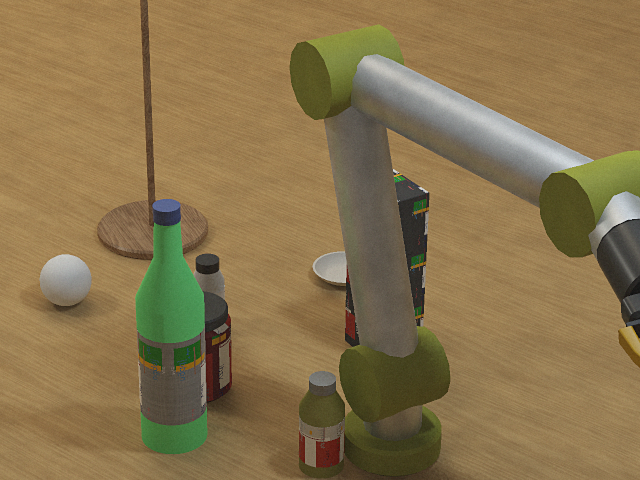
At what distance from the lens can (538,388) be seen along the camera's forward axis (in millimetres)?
2116

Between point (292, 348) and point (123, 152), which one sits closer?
point (292, 348)

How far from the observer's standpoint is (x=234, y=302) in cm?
228.3

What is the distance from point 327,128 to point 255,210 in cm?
64.0

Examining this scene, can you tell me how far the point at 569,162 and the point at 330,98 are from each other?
275mm

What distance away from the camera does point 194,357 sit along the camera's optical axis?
1.941 metres

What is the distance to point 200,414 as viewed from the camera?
1.986 metres

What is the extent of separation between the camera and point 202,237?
7.913 feet

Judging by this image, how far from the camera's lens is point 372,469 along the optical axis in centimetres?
195.6

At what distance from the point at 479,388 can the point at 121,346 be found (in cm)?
45.0

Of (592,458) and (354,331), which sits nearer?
(592,458)

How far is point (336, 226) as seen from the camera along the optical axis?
8.092ft

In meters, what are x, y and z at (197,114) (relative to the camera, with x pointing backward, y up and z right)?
(-2.785, 0.200, -0.195)

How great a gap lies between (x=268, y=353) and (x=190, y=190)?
0.454m

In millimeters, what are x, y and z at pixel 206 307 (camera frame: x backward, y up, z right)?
(-2052, -79, -133)

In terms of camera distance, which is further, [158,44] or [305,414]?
[158,44]

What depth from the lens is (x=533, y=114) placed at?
2.800 meters
